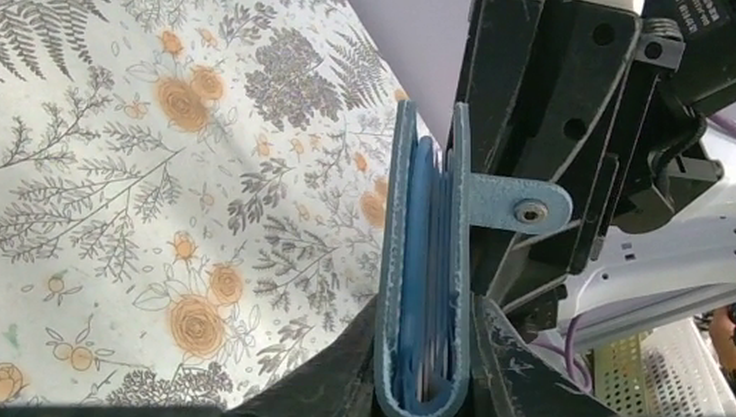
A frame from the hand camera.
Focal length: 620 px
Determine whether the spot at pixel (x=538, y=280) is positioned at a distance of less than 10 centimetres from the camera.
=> no
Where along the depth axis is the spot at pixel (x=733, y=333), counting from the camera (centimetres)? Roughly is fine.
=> 133 centimetres
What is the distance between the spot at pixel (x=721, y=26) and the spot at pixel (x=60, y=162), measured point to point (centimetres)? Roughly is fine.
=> 36 centimetres
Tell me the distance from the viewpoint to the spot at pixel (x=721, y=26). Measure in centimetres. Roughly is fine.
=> 25 centimetres
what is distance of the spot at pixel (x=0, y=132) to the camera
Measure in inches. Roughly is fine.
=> 14 inches
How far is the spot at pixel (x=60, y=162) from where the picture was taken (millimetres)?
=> 382 millimetres
